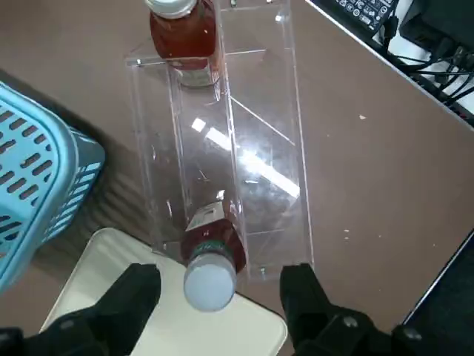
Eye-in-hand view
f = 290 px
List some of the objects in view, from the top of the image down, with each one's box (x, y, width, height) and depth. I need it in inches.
- red bottle: [145, 0, 76, 87], 9.4 in
- clear acrylic rack: [127, 0, 186, 280], 18.8 in
- black power adapter: [399, 0, 75, 53], 17.8 in
- blue plastic basket: [0, 82, 104, 209], 18.4 in
- red bottle: [181, 197, 65, 115], 9.6 in
- cream plastic tray: [43, 228, 244, 128], 19.9 in

